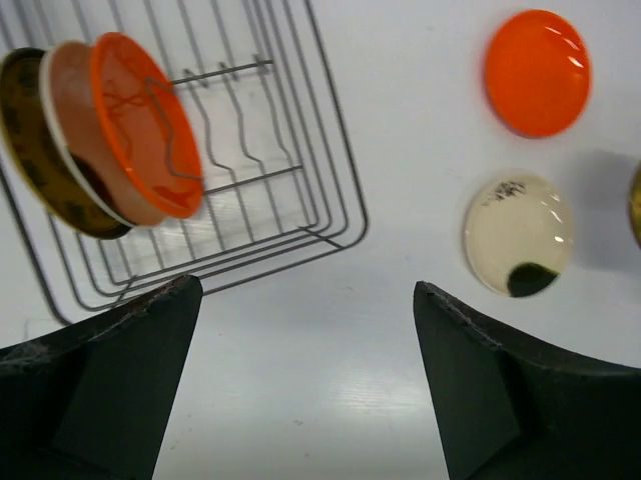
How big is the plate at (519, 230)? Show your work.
True size: about 15.1 cm
Edges: (518, 173), (518, 296)
Apparent size = 296 - 173 = 123 px
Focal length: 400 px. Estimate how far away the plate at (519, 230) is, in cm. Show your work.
Distance = focal length * true size / apparent size = 400 * 15.1 / 123 = 49.1 cm
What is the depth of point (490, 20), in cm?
47.2
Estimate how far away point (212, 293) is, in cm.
41.1
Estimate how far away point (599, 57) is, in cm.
51.1
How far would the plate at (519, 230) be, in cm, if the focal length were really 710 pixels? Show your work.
Distance = focal length * true size / apparent size = 710 * 15.1 / 123 = 87.2 cm
